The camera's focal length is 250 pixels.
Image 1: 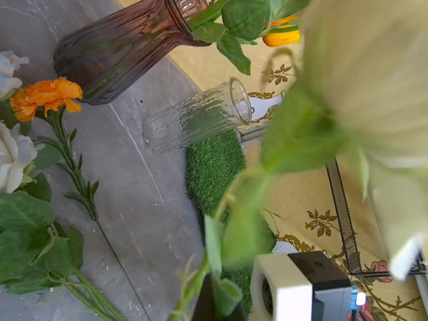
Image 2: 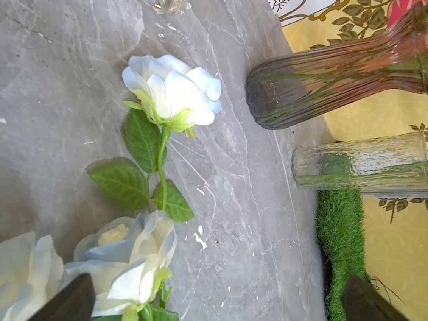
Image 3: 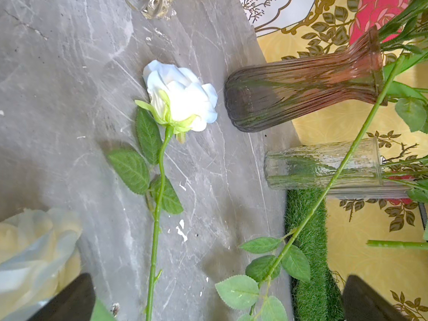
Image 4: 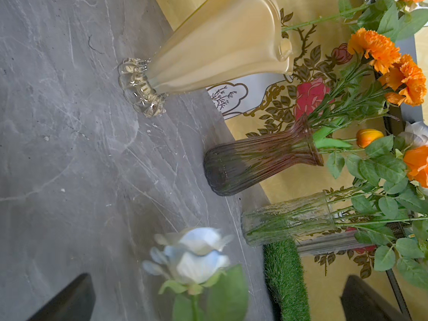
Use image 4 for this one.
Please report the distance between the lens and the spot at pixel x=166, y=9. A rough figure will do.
58cm from the camera.

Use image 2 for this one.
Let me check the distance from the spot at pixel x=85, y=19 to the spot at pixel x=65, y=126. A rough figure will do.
9cm

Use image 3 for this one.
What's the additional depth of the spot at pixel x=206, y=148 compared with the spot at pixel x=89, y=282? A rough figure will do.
Depth difference is 26cm.

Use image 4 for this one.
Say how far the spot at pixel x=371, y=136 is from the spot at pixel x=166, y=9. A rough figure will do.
approx 51cm

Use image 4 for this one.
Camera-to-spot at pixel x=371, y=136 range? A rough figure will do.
46cm.

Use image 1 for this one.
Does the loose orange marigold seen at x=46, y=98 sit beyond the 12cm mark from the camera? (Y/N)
Y

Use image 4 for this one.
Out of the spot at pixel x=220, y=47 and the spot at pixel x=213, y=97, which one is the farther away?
The spot at pixel x=213, y=97 is the farther one.

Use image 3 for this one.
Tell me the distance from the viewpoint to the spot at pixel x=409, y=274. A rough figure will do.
I'd say 71cm.

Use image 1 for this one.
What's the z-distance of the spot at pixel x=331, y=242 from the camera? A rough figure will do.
Somewhere near 71cm.

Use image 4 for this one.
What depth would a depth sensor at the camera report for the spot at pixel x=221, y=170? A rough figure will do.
51cm, roughly.

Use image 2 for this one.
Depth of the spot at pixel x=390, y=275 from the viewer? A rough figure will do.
Roughly 73cm.

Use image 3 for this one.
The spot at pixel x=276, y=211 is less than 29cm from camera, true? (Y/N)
N

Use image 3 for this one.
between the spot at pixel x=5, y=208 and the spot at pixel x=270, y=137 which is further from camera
The spot at pixel x=270, y=137 sits farther back.

